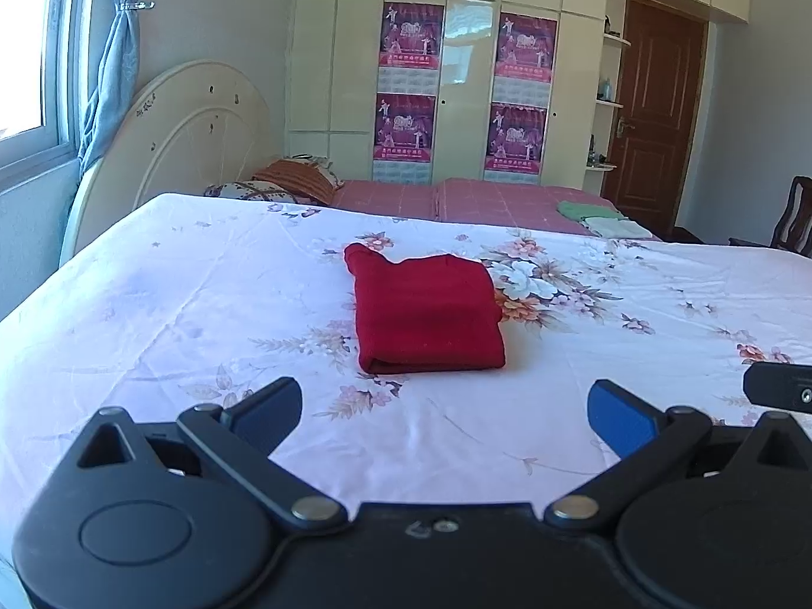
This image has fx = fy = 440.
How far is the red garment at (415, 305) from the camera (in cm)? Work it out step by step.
Actual size ~ 17.2 cm
Opposite edges: (356, 309), (495, 302)
Size in pixels = sqrt((495 - 356)**2 + (309 - 302)**2) = 139 px
Depth = focal length * actual size / size in pixels = 440 * 17.2 / 139 = 54.4 cm
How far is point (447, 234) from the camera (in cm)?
87.0
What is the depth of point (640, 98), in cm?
310.9
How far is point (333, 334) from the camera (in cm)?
52.5
